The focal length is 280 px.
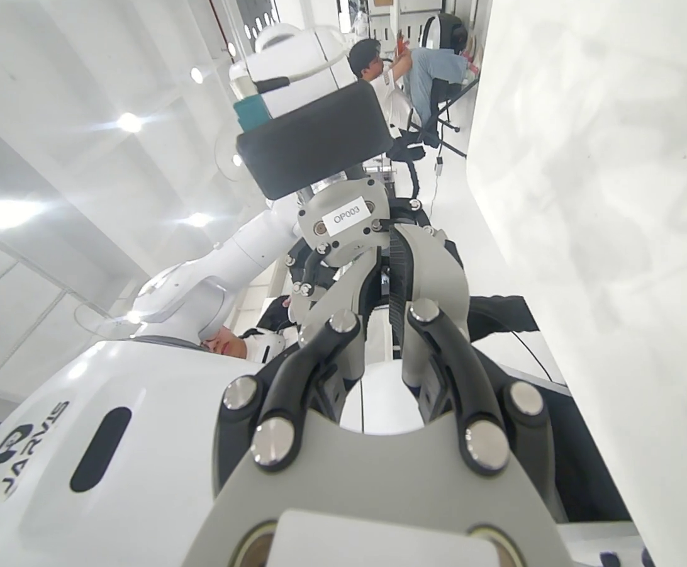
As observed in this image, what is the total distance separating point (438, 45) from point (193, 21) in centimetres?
499.7

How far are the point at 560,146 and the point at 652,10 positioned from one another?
108 mm

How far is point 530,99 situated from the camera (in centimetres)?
25.8

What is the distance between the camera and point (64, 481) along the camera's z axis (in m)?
0.332

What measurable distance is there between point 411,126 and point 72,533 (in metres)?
2.357

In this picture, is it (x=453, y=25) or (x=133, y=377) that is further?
(x=453, y=25)

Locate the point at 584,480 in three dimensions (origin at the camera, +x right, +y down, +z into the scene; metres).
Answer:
(0.386, 0.310, 0.444)

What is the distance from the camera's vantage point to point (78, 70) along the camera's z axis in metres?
3.536

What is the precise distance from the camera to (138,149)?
175.96 inches

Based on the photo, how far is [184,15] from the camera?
451.1 cm

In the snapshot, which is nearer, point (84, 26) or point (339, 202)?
point (339, 202)

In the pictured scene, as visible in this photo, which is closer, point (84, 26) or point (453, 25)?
point (453, 25)

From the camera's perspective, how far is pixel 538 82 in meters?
0.241

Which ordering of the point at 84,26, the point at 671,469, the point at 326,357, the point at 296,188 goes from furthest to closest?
the point at 84,26, the point at 671,469, the point at 296,188, the point at 326,357

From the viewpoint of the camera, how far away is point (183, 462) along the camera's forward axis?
36.2cm

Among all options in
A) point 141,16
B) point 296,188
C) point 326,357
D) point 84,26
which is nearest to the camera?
point 326,357

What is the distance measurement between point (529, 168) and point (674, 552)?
319 mm

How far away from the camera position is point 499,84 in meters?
0.321

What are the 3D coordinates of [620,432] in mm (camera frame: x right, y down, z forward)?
(209, 111, 201)

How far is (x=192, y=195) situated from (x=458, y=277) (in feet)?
19.698

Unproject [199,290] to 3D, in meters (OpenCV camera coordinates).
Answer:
(-0.256, 0.006, 0.562)

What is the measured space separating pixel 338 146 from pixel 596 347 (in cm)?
26.0

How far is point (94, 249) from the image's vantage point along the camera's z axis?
4134 mm
